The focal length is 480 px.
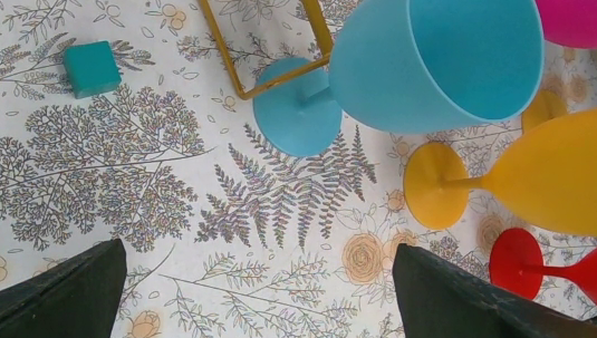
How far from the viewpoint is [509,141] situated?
475 mm

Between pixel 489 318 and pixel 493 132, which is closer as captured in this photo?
pixel 489 318

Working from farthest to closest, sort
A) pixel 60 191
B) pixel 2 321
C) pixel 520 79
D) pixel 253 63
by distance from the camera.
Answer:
pixel 253 63, pixel 60 191, pixel 520 79, pixel 2 321

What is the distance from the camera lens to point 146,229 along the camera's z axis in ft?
0.985

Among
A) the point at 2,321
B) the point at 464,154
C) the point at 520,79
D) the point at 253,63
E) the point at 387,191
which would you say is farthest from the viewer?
the point at 464,154

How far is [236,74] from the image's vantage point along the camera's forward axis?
338mm

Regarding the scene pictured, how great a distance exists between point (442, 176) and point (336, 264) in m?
0.130

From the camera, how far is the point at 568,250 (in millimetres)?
506

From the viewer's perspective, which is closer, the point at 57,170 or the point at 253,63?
the point at 57,170

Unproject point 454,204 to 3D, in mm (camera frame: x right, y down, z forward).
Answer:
(136, 32, 429)

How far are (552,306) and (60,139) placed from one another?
473 millimetres

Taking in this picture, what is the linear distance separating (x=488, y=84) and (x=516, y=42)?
0.075ft

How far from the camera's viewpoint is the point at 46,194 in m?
0.274

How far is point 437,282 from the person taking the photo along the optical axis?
0.115 m

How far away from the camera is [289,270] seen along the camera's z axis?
1.139 ft

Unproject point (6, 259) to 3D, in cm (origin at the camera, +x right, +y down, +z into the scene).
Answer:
(-16.8, 5.2, 26.0)

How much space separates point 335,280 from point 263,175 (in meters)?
0.098

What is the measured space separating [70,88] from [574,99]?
49.5 cm

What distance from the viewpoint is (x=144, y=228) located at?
30.0 centimetres

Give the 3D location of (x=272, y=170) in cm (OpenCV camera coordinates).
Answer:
(-1.9, 0.1, 34.9)

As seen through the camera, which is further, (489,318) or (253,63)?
(253,63)

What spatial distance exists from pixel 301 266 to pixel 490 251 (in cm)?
19.9

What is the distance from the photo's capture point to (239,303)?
32.6cm
